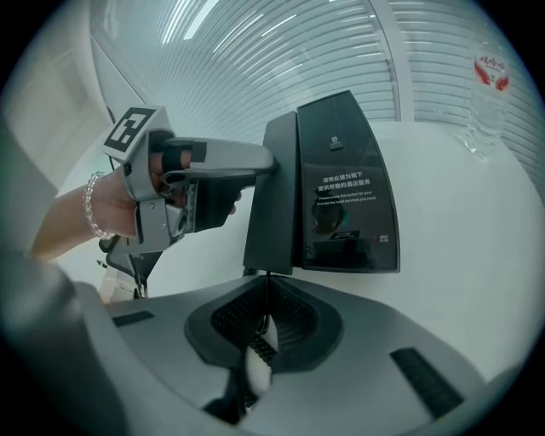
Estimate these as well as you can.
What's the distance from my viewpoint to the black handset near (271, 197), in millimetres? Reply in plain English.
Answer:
Relative to the camera, the black handset near (271, 197) sits at a depth of 127 millimetres.
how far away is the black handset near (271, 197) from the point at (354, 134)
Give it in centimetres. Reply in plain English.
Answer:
From the point at (354, 134) to the black handset near (271, 197) it is 9.8 centimetres.
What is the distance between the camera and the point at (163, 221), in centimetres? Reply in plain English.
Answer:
The z-distance from the camera to the point at (163, 221) is 10.7 centimetres.
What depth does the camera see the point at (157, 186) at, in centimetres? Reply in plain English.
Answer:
The point at (157, 186) lies at roughly 9.7 centimetres from the camera.
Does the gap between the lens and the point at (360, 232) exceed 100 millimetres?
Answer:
no
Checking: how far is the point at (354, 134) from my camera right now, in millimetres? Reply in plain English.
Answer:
The distance between the lens and the point at (354, 134) is 92 millimetres.
